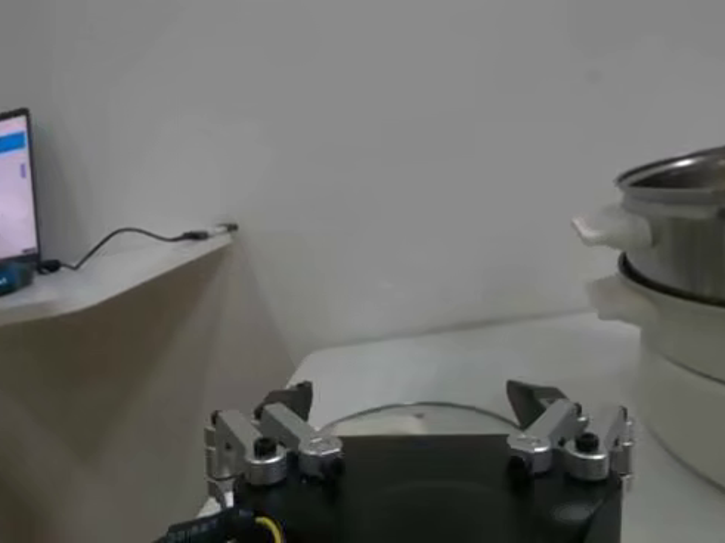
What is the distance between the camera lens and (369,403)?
0.568 m

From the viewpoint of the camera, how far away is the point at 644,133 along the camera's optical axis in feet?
2.060

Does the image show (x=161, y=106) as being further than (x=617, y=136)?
Yes

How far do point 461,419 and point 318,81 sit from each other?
1.620ft

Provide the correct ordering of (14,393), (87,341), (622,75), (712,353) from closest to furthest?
(712,353)
(622,75)
(87,341)
(14,393)

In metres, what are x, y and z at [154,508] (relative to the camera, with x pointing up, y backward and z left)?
(-0.458, -0.946, 0.402)

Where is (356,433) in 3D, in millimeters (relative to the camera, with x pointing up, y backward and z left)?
(-166, -497, 6)

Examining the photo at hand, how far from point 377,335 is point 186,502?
515 mm

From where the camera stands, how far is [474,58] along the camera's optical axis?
0.645 m

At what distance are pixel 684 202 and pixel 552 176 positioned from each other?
1.273 feet

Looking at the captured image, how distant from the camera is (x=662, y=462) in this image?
0.371 meters

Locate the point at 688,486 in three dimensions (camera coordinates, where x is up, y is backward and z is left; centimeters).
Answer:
(-15.9, -34.3, -24.1)

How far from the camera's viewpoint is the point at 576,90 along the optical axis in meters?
0.631

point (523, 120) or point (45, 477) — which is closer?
point (523, 120)

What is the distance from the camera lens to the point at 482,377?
0.577m

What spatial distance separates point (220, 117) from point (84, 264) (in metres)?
0.284

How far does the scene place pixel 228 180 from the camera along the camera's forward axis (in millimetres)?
753

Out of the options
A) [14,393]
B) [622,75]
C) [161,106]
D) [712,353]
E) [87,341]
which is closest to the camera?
[712,353]

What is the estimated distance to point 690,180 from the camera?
1.437 ft

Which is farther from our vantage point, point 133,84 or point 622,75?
point 133,84

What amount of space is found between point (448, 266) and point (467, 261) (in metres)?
0.029

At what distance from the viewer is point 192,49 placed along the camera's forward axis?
715 millimetres

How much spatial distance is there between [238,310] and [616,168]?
607mm
